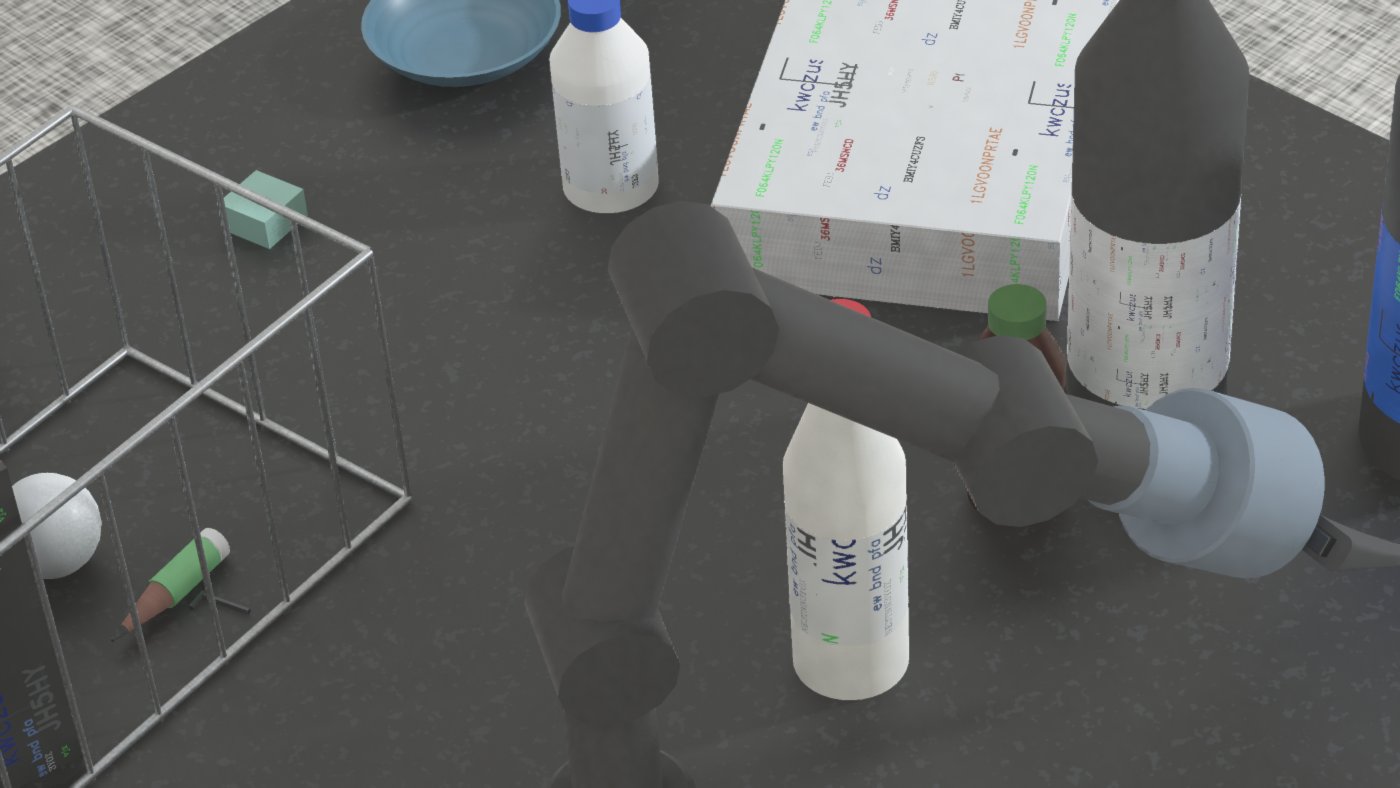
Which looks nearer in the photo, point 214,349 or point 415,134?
point 214,349

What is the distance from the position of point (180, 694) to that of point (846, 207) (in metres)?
0.473

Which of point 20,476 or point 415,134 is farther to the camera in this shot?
point 415,134

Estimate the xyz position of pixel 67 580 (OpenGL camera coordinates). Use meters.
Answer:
(-0.340, -0.100, -1.788)

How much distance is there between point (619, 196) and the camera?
1987mm

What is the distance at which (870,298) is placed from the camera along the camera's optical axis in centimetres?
192.1

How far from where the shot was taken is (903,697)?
5.553 feet

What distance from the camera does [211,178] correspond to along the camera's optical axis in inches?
68.88

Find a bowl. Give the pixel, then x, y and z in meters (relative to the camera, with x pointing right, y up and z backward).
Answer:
(458, 37), at (-0.155, 0.228, -2.129)

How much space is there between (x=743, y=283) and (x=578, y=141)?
23.41 inches

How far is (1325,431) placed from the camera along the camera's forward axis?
1.821 m

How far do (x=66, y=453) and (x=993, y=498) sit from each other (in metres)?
0.643

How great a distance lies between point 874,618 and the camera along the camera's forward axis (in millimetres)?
1657

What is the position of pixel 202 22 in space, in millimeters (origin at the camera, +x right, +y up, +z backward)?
(-538, 402, -3595)

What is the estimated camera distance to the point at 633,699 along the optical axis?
4.986ft

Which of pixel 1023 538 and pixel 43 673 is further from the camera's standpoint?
pixel 1023 538

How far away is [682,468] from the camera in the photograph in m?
1.449

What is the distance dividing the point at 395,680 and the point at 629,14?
589 mm
